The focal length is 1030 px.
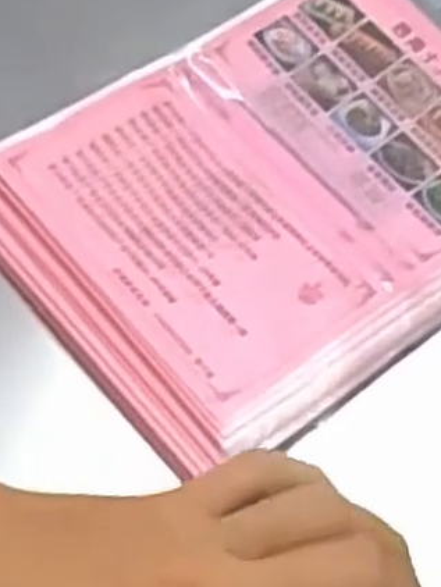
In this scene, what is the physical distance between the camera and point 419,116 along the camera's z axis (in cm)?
36.4

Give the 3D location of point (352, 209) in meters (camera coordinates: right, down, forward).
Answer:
(0.044, -0.028, 0.344)

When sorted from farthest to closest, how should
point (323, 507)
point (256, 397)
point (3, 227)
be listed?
point (3, 227)
point (256, 397)
point (323, 507)

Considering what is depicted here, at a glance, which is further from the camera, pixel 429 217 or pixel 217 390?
pixel 429 217

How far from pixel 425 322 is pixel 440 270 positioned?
0.02 m

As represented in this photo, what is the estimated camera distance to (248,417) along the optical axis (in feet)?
0.99

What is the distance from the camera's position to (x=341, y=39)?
1.243 ft

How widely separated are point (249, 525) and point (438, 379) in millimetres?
124

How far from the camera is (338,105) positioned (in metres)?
0.37

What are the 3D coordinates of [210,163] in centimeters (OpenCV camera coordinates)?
(-0.3, -4.3, 35.3)

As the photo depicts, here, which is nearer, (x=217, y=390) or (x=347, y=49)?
(x=217, y=390)

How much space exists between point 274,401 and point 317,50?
14.0 centimetres

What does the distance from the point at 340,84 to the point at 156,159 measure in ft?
0.24

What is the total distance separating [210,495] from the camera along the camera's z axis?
0.28 m

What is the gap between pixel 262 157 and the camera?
1.172 feet

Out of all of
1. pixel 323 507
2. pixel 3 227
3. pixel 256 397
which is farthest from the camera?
pixel 3 227

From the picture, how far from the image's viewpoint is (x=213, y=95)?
36.6 centimetres

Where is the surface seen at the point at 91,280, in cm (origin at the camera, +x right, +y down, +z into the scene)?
(-3.9, -0.4, 32.1)

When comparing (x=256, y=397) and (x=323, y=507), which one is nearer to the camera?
(x=323, y=507)

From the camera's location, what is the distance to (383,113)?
1.200ft

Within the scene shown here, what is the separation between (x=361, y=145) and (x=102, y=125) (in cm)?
8.8

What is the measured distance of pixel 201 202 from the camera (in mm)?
344

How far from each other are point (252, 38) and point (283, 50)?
1.2 centimetres
